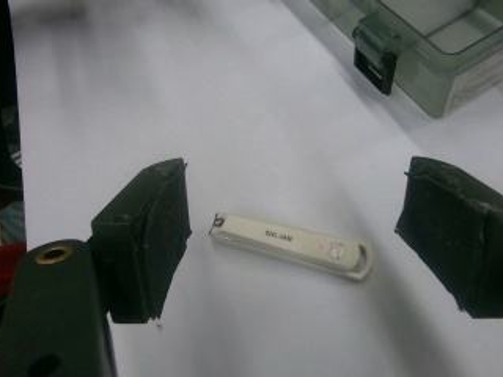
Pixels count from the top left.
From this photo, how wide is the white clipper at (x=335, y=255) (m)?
0.014 meters.
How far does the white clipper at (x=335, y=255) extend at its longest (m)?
0.069 meters.
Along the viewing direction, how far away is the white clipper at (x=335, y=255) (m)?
0.134 meters.
